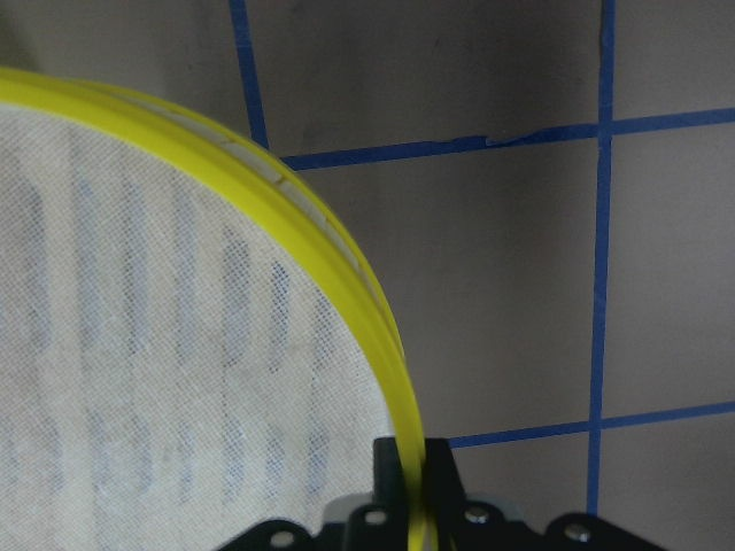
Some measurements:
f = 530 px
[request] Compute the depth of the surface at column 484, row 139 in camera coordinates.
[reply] about 363 mm
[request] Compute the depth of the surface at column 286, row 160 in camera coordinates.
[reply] about 360 mm
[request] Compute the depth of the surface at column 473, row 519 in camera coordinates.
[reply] about 111 mm
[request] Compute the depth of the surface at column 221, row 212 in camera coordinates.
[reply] about 146 mm
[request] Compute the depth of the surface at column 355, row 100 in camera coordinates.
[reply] about 351 mm
